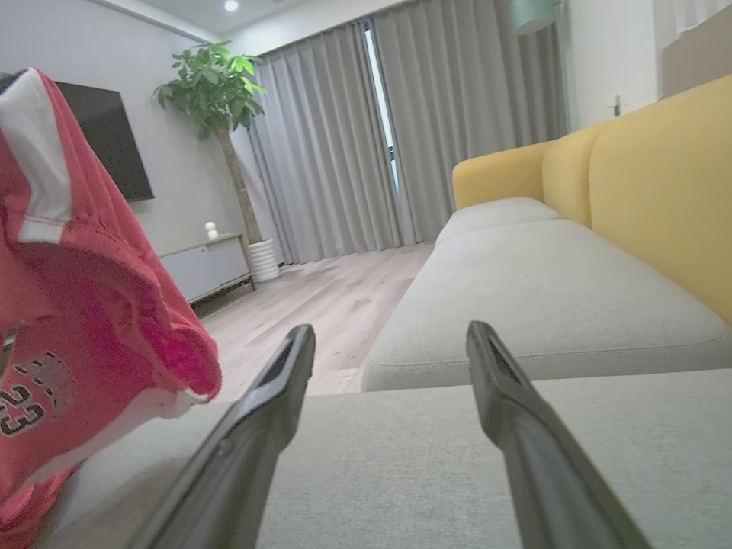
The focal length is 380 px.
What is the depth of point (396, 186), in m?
3.572
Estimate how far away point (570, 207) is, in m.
1.595
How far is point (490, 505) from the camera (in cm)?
25.3
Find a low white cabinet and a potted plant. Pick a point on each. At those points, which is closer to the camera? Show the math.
Low white cabinet: at (202, 268), depth ≈ 257.6 cm
Potted plant: at (213, 84), depth ≈ 284.1 cm
Compare the depths: 257.6 < 284.1
Closer: low white cabinet
